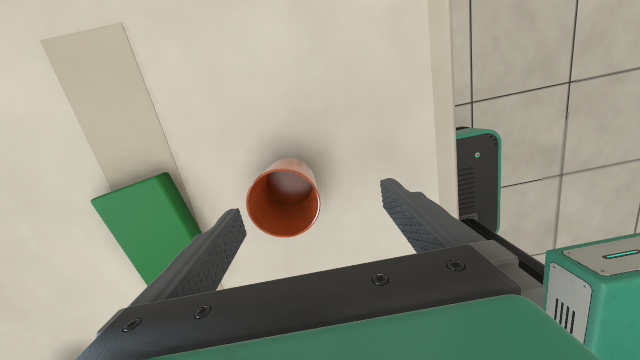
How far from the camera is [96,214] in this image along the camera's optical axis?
338 mm

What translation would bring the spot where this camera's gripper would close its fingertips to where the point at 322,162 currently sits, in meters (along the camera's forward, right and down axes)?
(0.144, 0.010, -0.047)

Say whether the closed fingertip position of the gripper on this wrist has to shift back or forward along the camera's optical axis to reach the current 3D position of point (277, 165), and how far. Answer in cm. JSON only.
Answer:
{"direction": "forward", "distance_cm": 8.1}

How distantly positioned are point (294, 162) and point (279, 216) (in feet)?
0.237

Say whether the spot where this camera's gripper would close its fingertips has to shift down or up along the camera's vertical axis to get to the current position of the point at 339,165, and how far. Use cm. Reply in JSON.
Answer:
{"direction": "up", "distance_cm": 4.2}

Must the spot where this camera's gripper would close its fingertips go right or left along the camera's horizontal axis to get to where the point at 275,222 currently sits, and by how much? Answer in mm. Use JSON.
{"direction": "left", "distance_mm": 48}

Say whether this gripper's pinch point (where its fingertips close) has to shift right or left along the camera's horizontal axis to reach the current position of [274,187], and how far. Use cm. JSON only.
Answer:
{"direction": "left", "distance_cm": 5.7}

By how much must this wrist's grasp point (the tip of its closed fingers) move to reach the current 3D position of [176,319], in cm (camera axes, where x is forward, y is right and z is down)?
(-11.9, -3.3, 1.7)

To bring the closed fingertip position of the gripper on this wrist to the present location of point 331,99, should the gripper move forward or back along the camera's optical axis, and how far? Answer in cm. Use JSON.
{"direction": "forward", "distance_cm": 12.2}

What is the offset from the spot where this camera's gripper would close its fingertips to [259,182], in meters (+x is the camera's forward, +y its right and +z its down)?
(0.096, -0.066, -0.019)

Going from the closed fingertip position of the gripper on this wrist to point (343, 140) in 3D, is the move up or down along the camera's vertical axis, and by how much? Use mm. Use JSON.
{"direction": "up", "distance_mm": 76}

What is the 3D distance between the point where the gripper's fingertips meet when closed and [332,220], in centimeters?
17.6

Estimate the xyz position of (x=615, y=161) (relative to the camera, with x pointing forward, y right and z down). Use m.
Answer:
(1.262, 1.593, -0.100)

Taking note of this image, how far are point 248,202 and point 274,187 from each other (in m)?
0.078

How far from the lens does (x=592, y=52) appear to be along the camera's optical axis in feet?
3.631

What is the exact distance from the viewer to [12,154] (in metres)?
0.311

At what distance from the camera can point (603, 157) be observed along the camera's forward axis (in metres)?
1.254

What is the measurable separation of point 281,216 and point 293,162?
2.84 inches

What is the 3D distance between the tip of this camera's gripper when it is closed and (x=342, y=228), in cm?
18.6

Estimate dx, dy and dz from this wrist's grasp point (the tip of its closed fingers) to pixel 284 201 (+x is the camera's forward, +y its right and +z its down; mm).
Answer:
(149, -44, 9)
